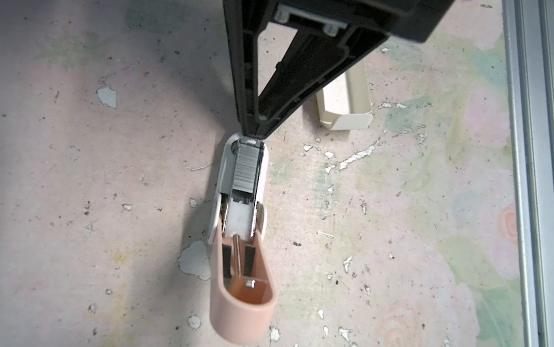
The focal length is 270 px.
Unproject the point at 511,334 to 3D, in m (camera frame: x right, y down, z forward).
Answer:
(0.175, 0.113, 0.204)

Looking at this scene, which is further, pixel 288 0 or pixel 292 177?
pixel 292 177

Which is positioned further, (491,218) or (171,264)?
(491,218)

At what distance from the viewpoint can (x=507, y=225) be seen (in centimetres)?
22.7

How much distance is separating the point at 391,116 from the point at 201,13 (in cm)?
14.6

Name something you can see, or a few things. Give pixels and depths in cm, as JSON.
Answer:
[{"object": "stapler", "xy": [225, 167], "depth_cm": 15.6}, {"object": "desk", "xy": [42, 207], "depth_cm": 12.4}]

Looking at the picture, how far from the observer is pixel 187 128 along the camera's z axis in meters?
0.160

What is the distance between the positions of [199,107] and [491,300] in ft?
0.801

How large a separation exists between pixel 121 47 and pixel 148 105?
0.036 m

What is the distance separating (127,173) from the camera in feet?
0.466

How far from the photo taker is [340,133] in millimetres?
195

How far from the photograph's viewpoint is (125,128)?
0.148m

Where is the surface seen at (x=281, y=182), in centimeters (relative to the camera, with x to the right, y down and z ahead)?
(0.2, 0.7, 17.1)

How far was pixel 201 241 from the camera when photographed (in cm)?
14.6

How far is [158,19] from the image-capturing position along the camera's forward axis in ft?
0.560

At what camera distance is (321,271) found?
6.51 inches

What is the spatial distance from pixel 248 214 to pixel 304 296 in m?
0.060
